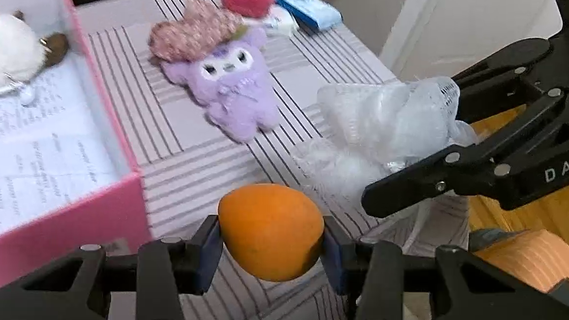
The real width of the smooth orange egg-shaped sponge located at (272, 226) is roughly 3.8 centimetres.
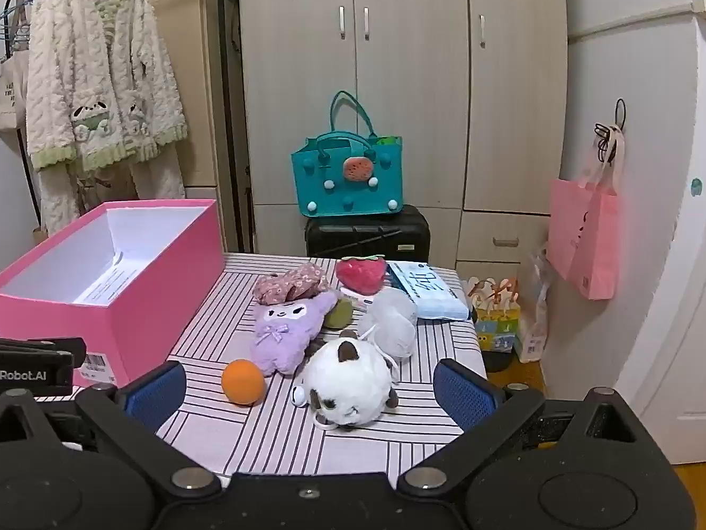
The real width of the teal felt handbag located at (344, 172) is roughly 29.0 centimetres.
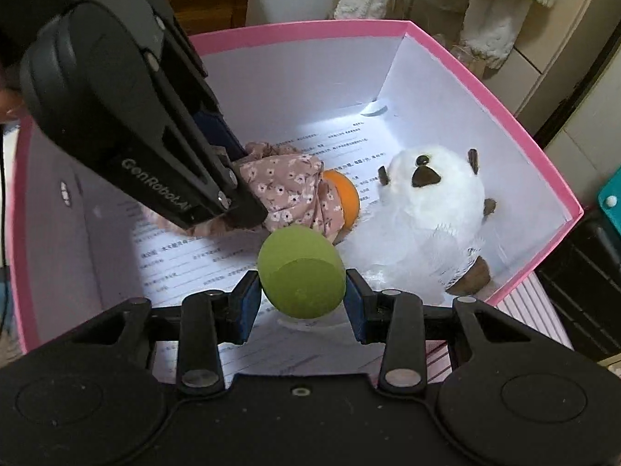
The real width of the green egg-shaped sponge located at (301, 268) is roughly 3.4 centimetres.
